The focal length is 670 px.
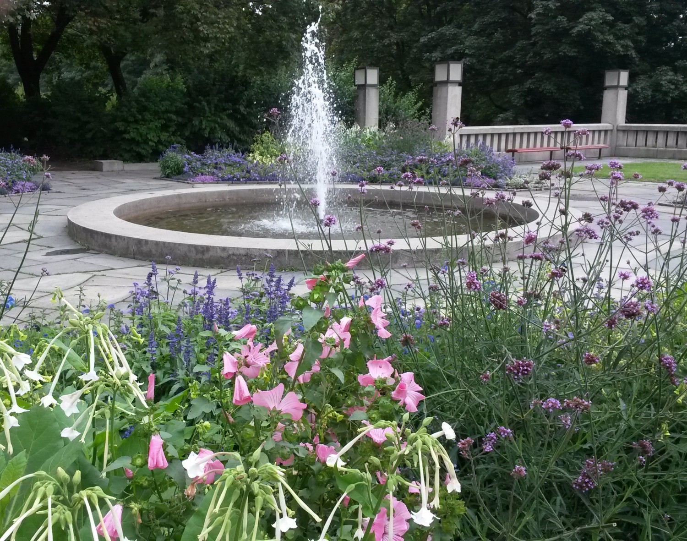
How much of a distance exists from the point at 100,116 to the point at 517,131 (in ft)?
33.1

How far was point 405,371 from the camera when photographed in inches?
91.5

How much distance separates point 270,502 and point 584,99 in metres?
26.9

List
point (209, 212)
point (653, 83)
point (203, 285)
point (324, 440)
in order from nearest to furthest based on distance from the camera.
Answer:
point (324, 440), point (203, 285), point (209, 212), point (653, 83)

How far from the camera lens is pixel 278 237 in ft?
23.0

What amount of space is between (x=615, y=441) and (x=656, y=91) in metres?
24.4

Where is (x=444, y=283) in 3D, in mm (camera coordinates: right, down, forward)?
(435, 55, 2889)

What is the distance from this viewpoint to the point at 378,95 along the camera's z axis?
17391 millimetres

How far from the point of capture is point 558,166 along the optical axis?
2.44m

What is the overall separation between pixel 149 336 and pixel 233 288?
1674 mm

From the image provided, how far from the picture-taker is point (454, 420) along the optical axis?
201 cm

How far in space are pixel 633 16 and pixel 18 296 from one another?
24629mm

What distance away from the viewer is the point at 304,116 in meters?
17.6

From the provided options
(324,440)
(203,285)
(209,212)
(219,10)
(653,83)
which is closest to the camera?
(324,440)

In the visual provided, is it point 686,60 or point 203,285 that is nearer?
point 203,285

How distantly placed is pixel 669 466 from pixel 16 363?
1.83 m

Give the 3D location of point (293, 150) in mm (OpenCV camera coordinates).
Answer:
(-986, -2359, 13242)

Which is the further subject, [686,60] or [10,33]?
[686,60]

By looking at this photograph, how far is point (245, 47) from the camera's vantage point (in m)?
17.3

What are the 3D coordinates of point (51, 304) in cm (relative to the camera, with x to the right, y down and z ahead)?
(-184, 22, 425)

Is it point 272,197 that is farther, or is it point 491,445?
point 272,197

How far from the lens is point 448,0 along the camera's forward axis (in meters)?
28.9

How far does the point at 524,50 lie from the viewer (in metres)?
25.6
